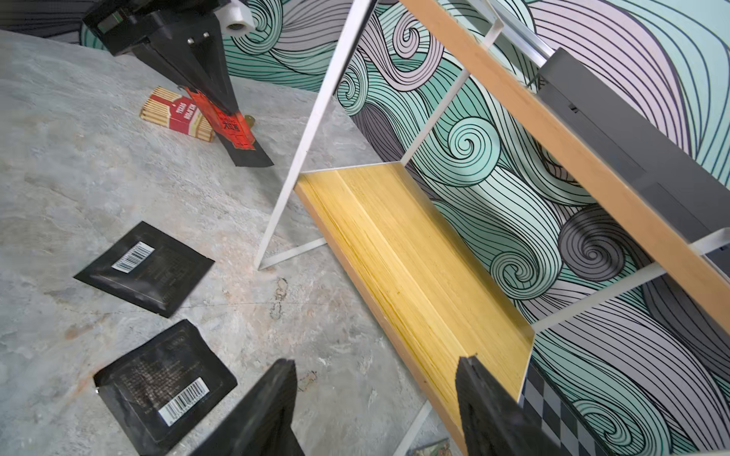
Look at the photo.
(1) Ranking the red-and-tan striped box seen at (174, 114) and the spot at pixel (552, 168) by distance from the camera, which comes out farther? Use a full sentence.
Solution: Measured from the camera, the farther of the red-and-tan striped box seen at (174, 114) and the spot at pixel (552, 168) is the spot at pixel (552, 168).
(2) For this image, is the spot at pixel (235, 174) less than 1 m away from the camera?
Solution: yes
(3) If you stretched a string from the spot at pixel (228, 429) straight to the spot at pixel (235, 174), how long would it be? Use a full sentence.
Solution: Measured in 3D, the distance from the spot at pixel (228, 429) to the spot at pixel (235, 174) is 0.413 m.
(4) how far away is the red-and-tan striped box seen at (174, 114) from the spot at pixel (333, 131)
Use a full sentence.
Solution: The segment joining the spot at pixel (333, 131) and the red-and-tan striped box seen at (174, 114) has a length of 0.346 m.
(5) From this vantage point, how far off is the spot at pixel (228, 429)? Use a full sentence.
Solution: Seen from the camera, the spot at pixel (228, 429) lies at a depth of 0.064 m.
(6) Please determine how far apart the spot at pixel (660, 250) and the spot at pixel (552, 168) are. Use a full sentence.
Solution: From the spot at pixel (660, 250) to the spot at pixel (552, 168) it is 0.487 m.
